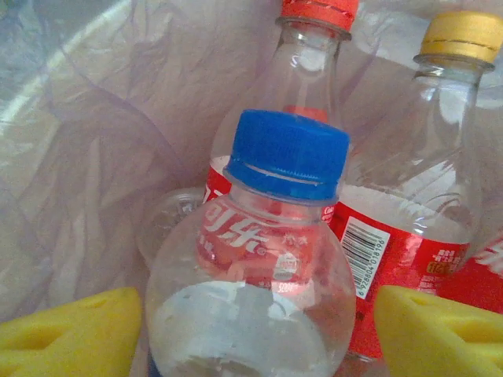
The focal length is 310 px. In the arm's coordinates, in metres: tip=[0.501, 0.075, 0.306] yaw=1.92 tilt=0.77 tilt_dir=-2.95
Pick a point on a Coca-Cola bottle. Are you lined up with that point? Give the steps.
Coca-Cola bottle: pixel (405, 220)
Going straight down, the gripper lands at: (257, 303)
Gap right in the picture ≈ 0.070 m
Gap up in the picture ≈ 0.032 m
Picture right, in the arm's axes = (cos(yaw), sin(yaw)) = (cos(1.92), sin(1.92)) = (-0.342, 0.940)
Picture up, in the arm's axes = (-sin(yaw), cos(yaw)) = (-0.940, -0.342)
Move = gap right × picture right + gap up × picture up = 0.070 × (-0.342, 0.940) + 0.032 × (-0.940, -0.342) = (-0.054, 0.055) m
Goal = tip + move = (0.501, 0.075) + (-0.054, 0.055) = (0.447, 0.130) m
Length of the move = √((-0.054)² + 0.055²) = 0.077 m
Lined up (within 0.02 m)? 0.077 ≥ 0.02, so no
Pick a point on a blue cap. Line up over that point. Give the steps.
Blue cap: pixel (288, 156)
Going straight down, the gripper lands at: (257, 303)
Gap right in the picture ≈ 0.007 m
Gap up in the picture ≈ 0.041 m
Picture right, in the arm's axes = (cos(yaw), sin(yaw)) = (cos(1.92), sin(1.92)) = (-0.342, 0.940)
Picture up, in the arm's axes = (-sin(yaw), cos(yaw)) = (-0.940, -0.342)
Move = gap right × picture right + gap up × picture up = 0.007 × (-0.342, 0.940) + 0.041 × (-0.940, -0.342) = (-0.041, -0.007) m
Goal = tip + move = (0.501, 0.075) + (-0.041, -0.007) = (0.460, 0.068) m
Length of the move = √((-0.041)² + (-0.007)²) = 0.042 m
Lined up already (within 0.02 m)? 0.042 ≥ 0.02, so no
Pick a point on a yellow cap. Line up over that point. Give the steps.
Yellow cap: pixel (465, 33)
Going straight down, the gripper lands at: (257, 303)
Gap right in the picture ≈ 0.089 m
Gap up in the picture ≈ 0.104 m
Picture right, in the arm's axes = (cos(yaw), sin(yaw)) = (cos(1.92), sin(1.92)) = (-0.342, 0.940)
Picture up, in the arm's axes = (-sin(yaw), cos(yaw)) = (-0.940, -0.342)
Move = gap right × picture right + gap up × picture up = 0.089 × (-0.342, 0.940) + 0.104 × (-0.940, -0.342) = (-0.128, 0.048) m
Goal = tip + move = (0.501, 0.075) + (-0.128, 0.048) = (0.373, 0.123) m
Length of the move = √((-0.128)² + 0.048²) = 0.137 m
Lined up already (within 0.02 m)? 0.137 ≥ 0.02, so no
